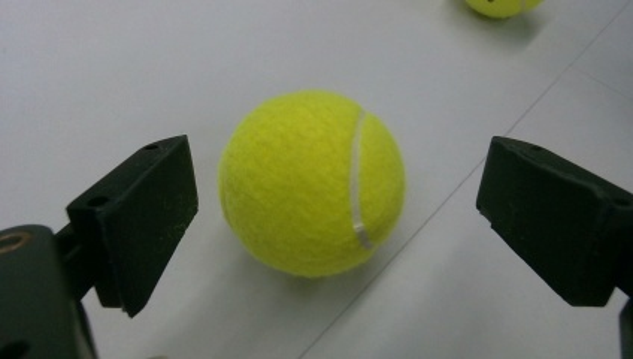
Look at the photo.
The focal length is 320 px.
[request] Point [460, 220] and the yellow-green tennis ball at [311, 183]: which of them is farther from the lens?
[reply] Point [460, 220].
